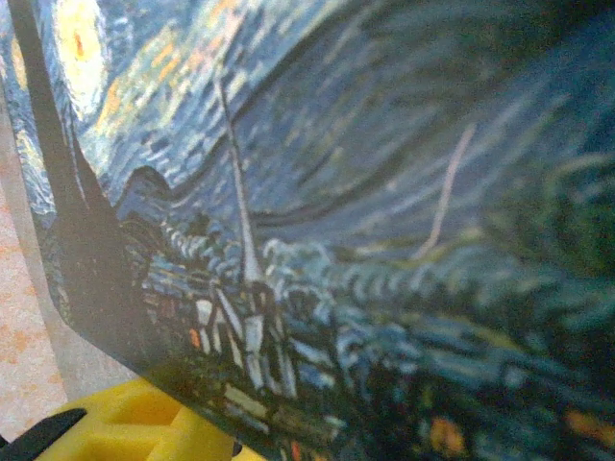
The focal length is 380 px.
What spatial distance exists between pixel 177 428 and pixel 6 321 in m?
0.67

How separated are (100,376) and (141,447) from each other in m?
0.37

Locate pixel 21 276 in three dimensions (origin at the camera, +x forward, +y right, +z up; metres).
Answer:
(0.583, -0.454, -0.076)

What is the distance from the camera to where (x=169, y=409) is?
0.07 metres

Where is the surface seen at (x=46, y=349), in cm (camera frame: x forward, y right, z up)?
(57.1, -40.7, -18.7)

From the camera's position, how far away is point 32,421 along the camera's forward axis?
534 millimetres

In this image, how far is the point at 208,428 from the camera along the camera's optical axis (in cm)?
6.5

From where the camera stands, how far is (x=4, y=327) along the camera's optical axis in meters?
0.55

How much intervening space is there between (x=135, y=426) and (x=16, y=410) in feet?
2.13

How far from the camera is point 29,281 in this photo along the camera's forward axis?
1.924ft

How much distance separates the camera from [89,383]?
0.40 metres

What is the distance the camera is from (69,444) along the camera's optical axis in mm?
55

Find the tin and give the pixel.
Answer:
(365, 211)

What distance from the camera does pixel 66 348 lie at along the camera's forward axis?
0.44 metres
